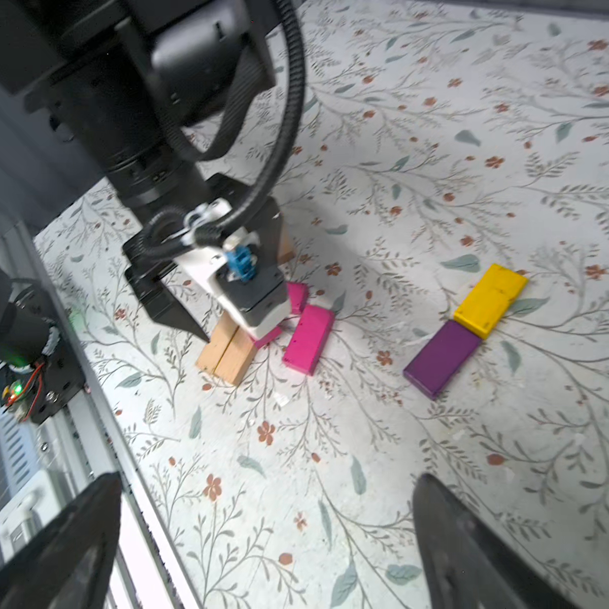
- Give me the longest visible dimension of the purple block at [451, 345]. Give it in cm. A rough figure will do. Reply in plain English.
- 6 cm.
- Measure the yellow block at [478, 313] for me, longest side. Give it in cm. A rough figure will do. Reply in plain English.
- Around 6 cm, longest side.
- How much distance separates the camera from the slanted block at [306, 345] (cm)? A rough figure will do. Reply in plain English.
- I'd say 32 cm.
